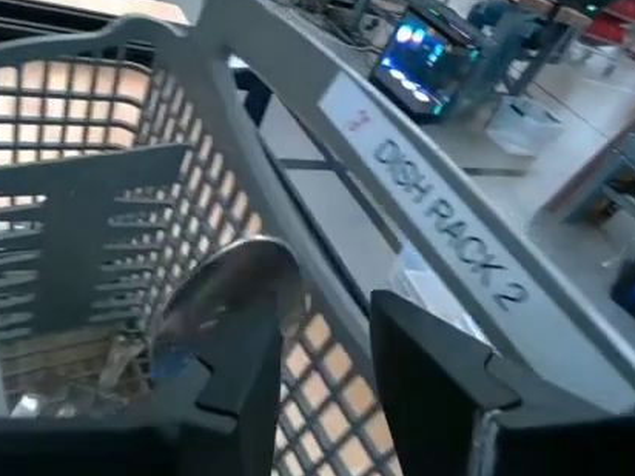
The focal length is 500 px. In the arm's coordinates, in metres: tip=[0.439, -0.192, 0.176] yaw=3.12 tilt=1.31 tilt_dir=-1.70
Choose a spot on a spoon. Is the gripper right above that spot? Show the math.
Spoon: at (230, 288)
Where the gripper would land: below the image
Error right in the image ≈ -0.017 m
Error up in the image ≈ 0.018 m
Image right, in the arm's axes = (cos(yaw), sin(yaw)) = (cos(3.12), sin(3.12)) = (-1.000, 0.022)
Image up, in the arm's axes = (-sin(yaw), cos(yaw)) = (-0.022, -1.000)
Move = error right × image right + error up × image up = -0.017 × (-1.000, 0.022) + 0.018 × (-0.022, -1.000) = (0.017, -0.018) m
Goal = tip + move = (0.439, -0.192) + (0.017, -0.018) = (0.456, -0.210) m
Length of the move = √(0.017² + (-0.018)²) = 0.025 m
Lined up (within 0.02 m)? 0.025 ≥ 0.02, so no
